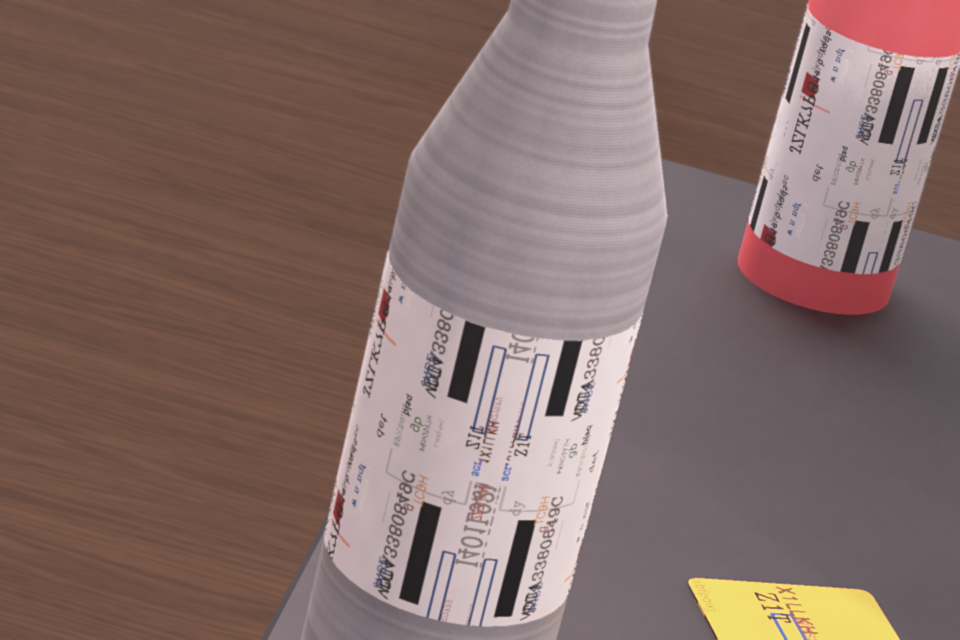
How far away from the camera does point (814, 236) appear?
3.451 ft

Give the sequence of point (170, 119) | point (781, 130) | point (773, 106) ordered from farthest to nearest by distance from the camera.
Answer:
point (773, 106), point (170, 119), point (781, 130)

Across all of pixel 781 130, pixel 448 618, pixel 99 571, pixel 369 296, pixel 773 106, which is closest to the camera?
pixel 448 618

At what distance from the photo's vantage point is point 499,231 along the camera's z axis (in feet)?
2.332

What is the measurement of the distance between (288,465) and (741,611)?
6.586 feet

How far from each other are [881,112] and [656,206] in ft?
1.050

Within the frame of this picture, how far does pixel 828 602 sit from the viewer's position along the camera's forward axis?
2.896 feet

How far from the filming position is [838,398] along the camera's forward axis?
1.004m

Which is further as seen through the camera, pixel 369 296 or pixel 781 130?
pixel 369 296

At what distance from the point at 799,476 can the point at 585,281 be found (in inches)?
9.80

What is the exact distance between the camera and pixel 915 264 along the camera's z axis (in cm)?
111.6

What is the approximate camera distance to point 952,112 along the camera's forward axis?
407.1 cm

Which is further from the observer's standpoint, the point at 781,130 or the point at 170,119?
the point at 170,119

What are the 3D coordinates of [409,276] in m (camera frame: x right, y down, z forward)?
(-0.016, -0.010, 0.729)

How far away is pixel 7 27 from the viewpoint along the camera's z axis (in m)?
3.641

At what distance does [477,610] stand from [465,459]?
0.040 meters

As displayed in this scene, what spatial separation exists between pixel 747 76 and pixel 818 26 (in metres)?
3.006

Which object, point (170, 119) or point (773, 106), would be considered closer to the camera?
point (170, 119)

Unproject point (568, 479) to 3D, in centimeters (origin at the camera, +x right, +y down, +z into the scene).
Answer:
(2.0, 3.6, 74.4)

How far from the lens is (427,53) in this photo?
12.649 ft

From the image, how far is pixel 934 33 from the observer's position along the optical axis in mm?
1023

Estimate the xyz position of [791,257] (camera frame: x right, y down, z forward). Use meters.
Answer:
(0.101, -0.020, 1.058)

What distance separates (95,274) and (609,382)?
2417mm
